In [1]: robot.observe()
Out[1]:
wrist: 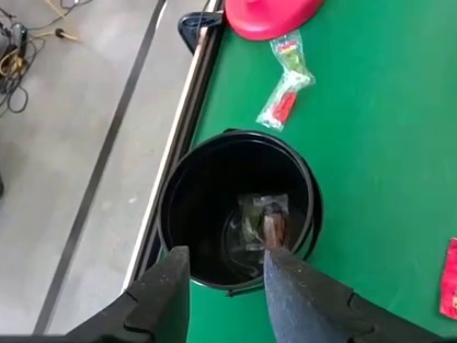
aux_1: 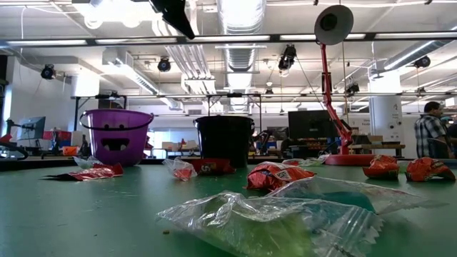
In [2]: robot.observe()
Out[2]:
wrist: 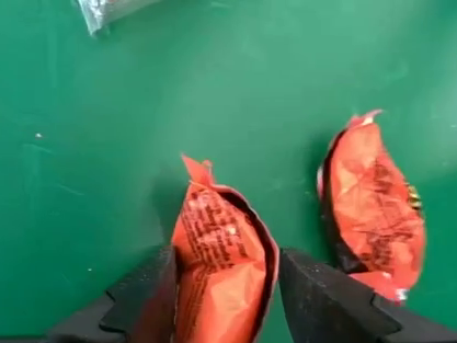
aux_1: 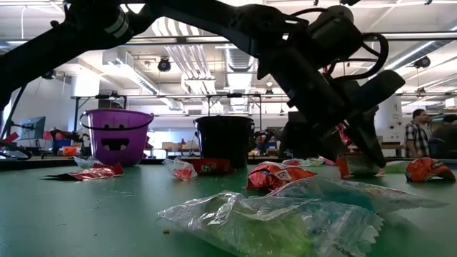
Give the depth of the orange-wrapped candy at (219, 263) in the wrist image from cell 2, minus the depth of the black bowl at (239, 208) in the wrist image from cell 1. -32.0 centimeters
